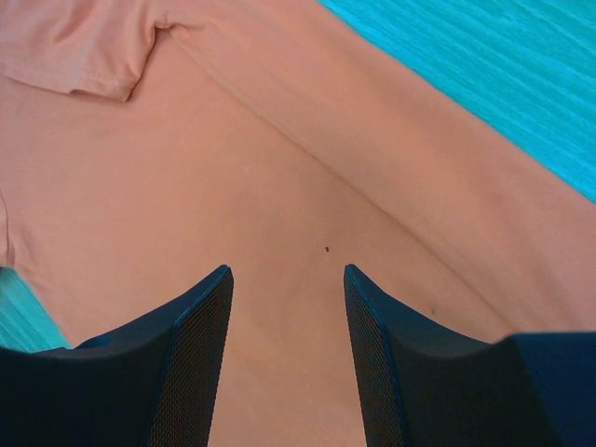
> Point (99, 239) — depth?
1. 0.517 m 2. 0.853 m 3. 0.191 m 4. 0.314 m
4. 0.314 m
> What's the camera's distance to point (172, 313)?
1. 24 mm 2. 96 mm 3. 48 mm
2. 96 mm
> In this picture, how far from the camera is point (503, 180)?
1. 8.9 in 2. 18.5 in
1. 8.9 in
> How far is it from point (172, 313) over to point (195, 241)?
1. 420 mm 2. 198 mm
2. 198 mm
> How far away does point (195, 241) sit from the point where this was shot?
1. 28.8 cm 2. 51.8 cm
1. 28.8 cm
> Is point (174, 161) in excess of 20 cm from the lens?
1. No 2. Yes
2. Yes
